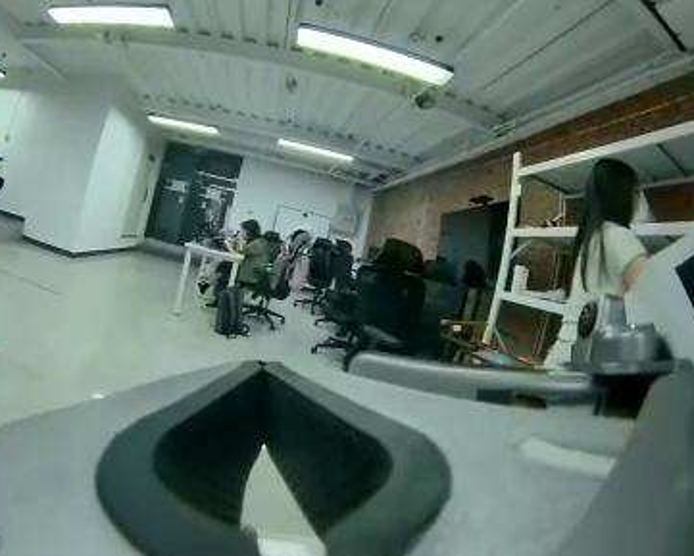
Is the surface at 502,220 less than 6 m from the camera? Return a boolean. True
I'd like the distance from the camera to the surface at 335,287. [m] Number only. 3.72
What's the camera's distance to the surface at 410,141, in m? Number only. 4.19
